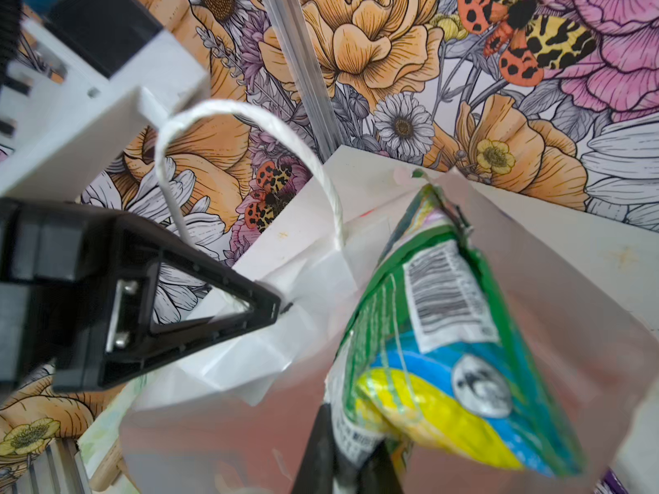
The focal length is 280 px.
the surface at (90, 46) depth from viewpoint:
0.105 m
the surface at (80, 140) depth from viewpoint:
0.108 m
3D distance between the surface at (90, 46) and the surface at (335, 466):
0.148 m
